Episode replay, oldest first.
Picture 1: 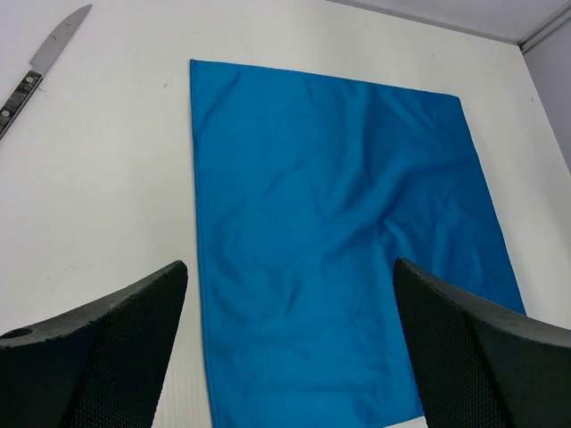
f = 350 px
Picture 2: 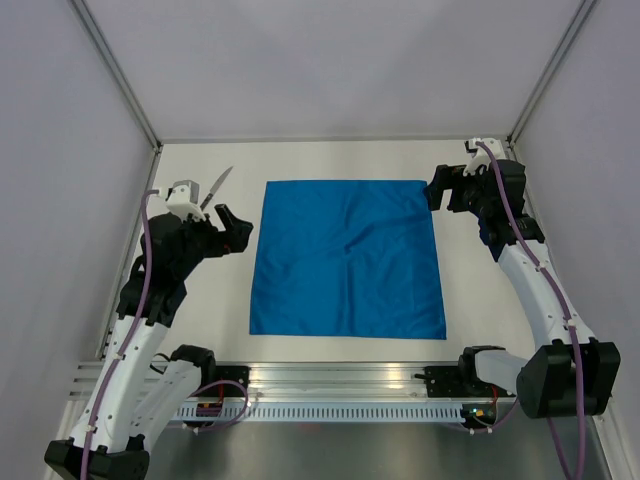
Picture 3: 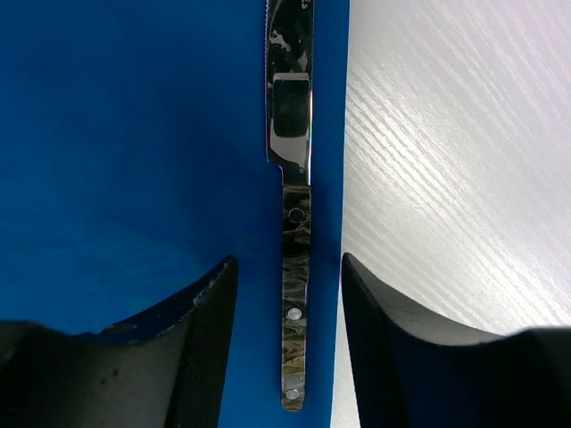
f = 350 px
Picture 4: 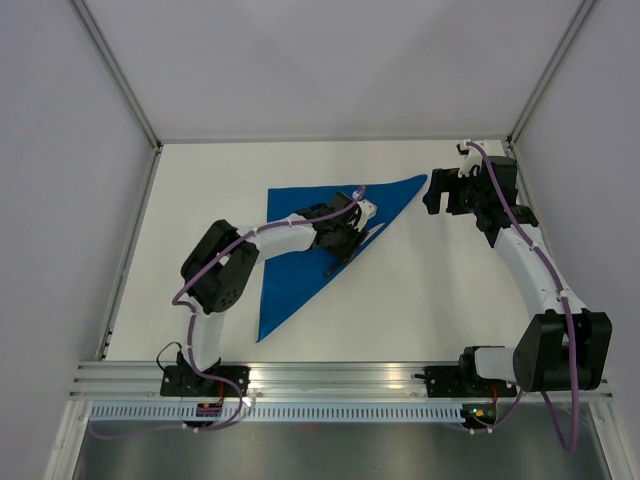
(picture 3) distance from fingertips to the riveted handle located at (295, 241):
0.9 cm.
